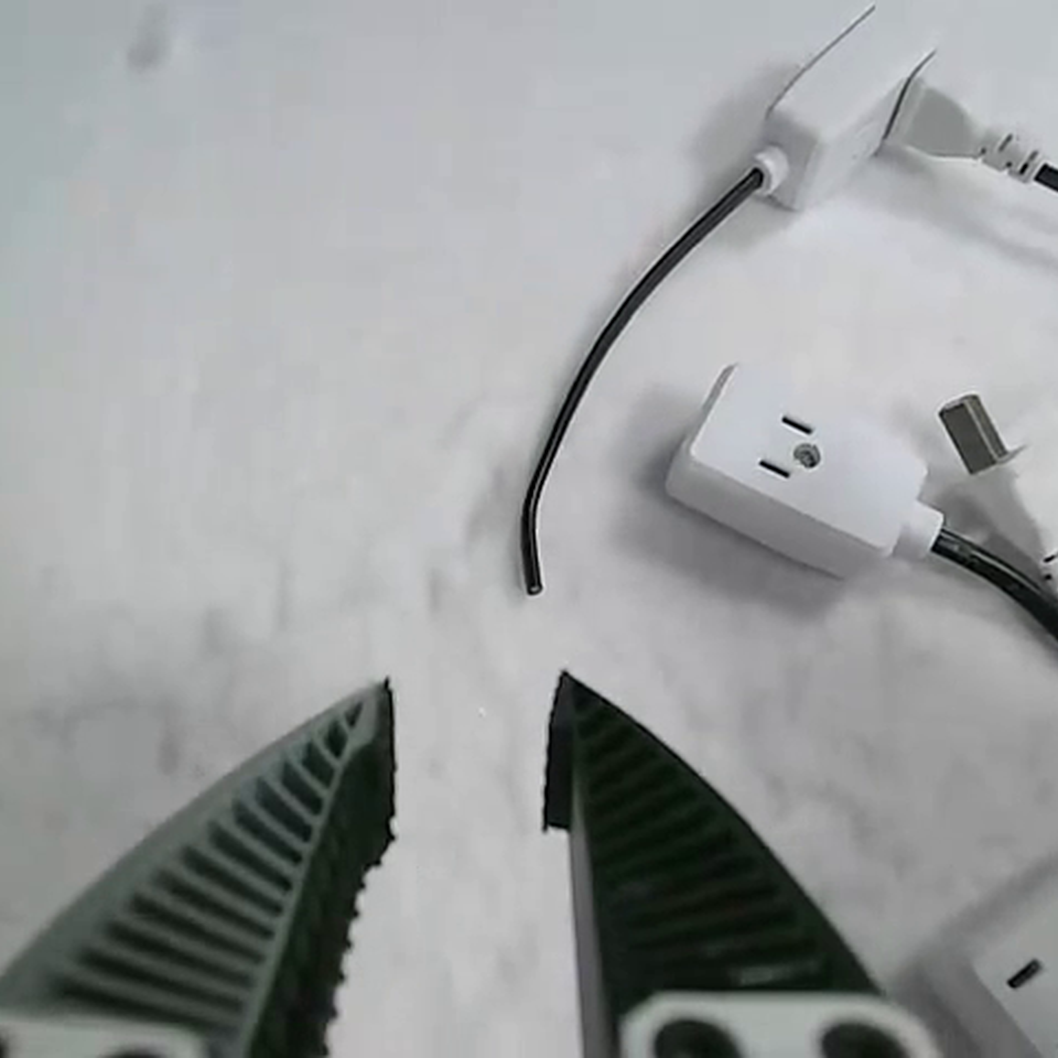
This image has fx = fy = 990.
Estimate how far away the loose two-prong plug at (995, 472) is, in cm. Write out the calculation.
Actual span ~ 4.6 cm
Opposite edges: (962, 398), (1049, 591)
Apparent span = sqrt((1049 - 962)**2 + (591 - 398)**2) = 212 px
Depth = focal length * actual span / apparent span = 990 * 4.6 / 212 = 21.5 cm
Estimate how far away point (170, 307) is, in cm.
27.0
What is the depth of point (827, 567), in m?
0.22
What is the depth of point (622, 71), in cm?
29.4
